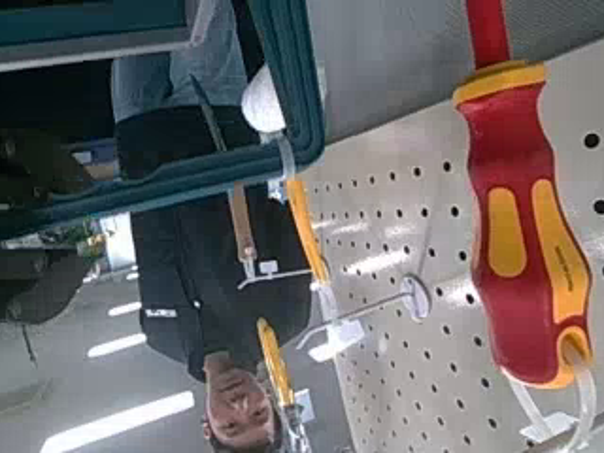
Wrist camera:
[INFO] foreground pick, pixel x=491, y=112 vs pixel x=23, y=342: pixel x=491, y=112
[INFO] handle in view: yes
